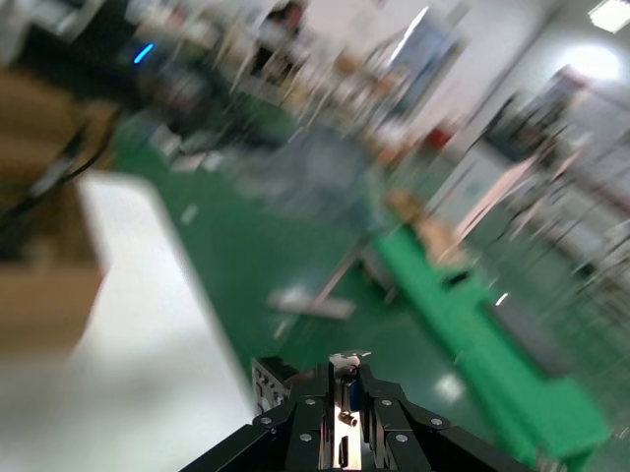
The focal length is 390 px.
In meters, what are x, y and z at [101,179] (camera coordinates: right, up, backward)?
(-0.473, 0.130, -0.842)

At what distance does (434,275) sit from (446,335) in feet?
1.128

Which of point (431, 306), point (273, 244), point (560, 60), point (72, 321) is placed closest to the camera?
point (72, 321)

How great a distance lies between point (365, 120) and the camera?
605.2 cm

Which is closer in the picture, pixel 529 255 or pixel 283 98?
pixel 283 98

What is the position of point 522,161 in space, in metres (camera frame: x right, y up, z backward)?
(1.223, 0.458, -2.285)

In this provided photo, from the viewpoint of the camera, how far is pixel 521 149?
2.327 meters

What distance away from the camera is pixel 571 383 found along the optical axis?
1.313m

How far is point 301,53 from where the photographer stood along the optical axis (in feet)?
14.364

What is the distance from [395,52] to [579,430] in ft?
24.156

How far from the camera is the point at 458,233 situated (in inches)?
99.18

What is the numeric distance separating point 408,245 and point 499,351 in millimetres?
495

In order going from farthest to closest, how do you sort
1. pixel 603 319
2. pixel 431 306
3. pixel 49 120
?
1. pixel 603 319
2. pixel 49 120
3. pixel 431 306

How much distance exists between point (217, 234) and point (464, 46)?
7.829 m

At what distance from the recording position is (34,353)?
1.603ft

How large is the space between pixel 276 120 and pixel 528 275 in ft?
13.309

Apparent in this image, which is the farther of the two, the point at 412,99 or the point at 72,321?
the point at 412,99

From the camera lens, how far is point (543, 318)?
4453 millimetres

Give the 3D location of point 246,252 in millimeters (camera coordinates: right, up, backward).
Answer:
(-398, -78, -2178)

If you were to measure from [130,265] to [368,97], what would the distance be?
19.236 feet

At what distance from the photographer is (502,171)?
2.271 metres

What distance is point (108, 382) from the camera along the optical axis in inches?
20.78
